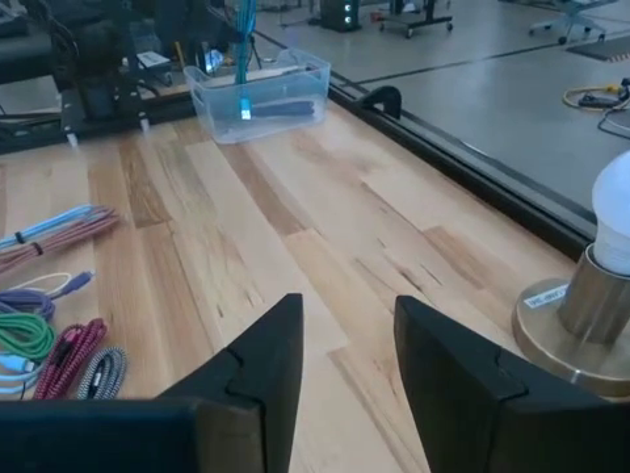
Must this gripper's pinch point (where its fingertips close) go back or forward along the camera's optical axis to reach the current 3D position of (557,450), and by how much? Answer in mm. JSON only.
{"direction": "back", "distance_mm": 62}

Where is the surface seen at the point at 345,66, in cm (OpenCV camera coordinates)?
(27.7, -153.5, 386.1)

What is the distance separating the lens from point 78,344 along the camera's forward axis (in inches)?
12.30

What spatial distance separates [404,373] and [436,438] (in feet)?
0.060

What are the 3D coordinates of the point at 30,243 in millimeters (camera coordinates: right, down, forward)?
(-271, 7, 399)

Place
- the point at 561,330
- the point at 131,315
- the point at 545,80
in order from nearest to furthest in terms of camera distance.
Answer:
the point at 561,330, the point at 131,315, the point at 545,80

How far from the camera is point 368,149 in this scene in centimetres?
58.4

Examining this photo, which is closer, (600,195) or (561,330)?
(600,195)

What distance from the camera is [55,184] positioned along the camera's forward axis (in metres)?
0.532

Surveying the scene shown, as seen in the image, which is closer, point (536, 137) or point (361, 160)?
point (361, 160)

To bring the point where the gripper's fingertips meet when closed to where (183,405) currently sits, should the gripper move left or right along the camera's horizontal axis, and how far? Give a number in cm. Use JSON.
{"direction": "left", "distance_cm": 2.0}

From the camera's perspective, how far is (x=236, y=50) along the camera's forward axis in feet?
1.892

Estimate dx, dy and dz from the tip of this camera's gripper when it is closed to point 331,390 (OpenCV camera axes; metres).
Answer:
(0.002, 0.086, 0.182)

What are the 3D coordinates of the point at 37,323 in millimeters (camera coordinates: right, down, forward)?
(-211, 66, 317)

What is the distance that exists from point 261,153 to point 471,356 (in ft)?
1.764

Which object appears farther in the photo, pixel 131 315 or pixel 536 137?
pixel 536 137

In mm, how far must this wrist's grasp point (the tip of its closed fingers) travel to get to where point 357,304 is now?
250

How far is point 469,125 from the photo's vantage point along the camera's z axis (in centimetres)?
277.6

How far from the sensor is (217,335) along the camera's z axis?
331 millimetres

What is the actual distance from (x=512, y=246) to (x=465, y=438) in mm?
380

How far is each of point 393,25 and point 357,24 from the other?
420 millimetres

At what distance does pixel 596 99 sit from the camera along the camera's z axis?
294.5 cm

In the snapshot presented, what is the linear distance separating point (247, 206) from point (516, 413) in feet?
1.439

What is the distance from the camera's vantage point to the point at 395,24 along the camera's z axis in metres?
4.665

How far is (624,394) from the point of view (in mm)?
280

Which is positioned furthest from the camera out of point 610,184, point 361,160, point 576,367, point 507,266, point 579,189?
point 579,189

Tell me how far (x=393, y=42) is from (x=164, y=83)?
4148mm
